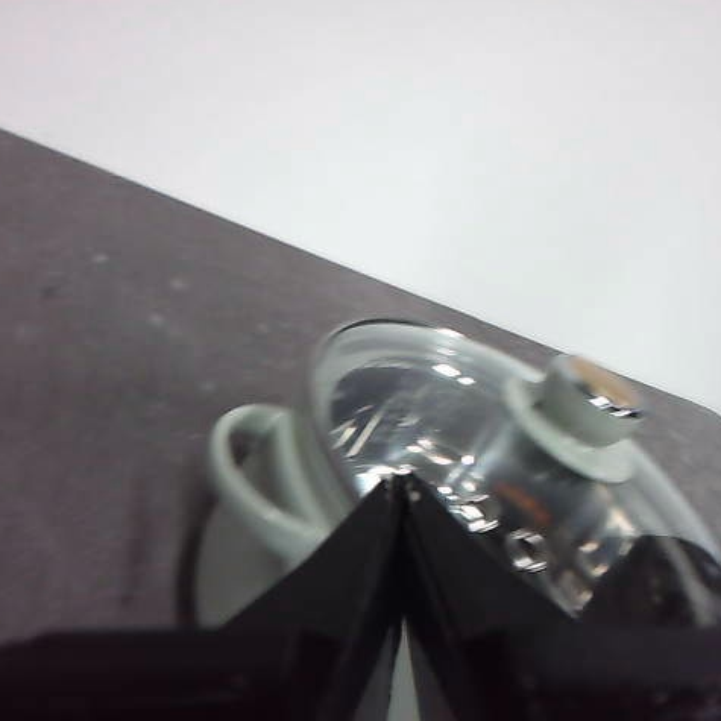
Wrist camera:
Q: Quick check: fingertips to the lid located at (548, 436), along the approach axis, how far? Tell me briefly.
A: 6 inches ahead.
Q: The lid located at (548, 436) left of the gripper? Answer yes or no.
A: No.
